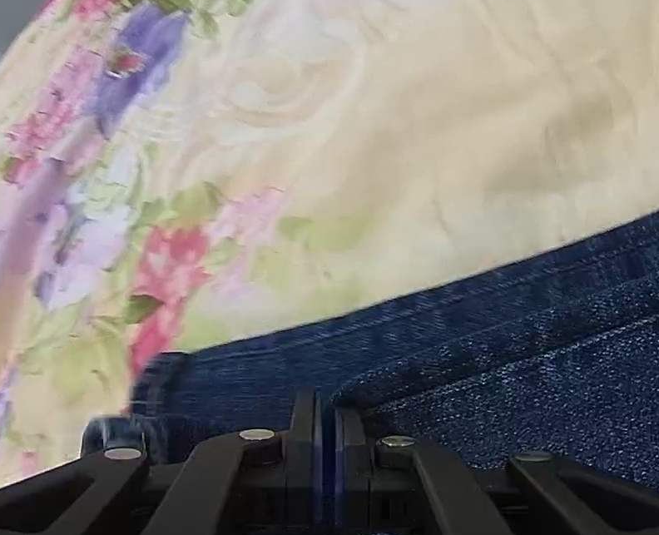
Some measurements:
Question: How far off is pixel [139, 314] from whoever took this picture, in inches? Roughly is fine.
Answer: about 10 in

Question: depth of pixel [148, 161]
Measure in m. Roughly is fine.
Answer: about 0.31 m

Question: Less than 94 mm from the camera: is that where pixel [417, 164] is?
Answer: no

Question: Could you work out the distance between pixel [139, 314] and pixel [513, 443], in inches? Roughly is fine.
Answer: about 7 in

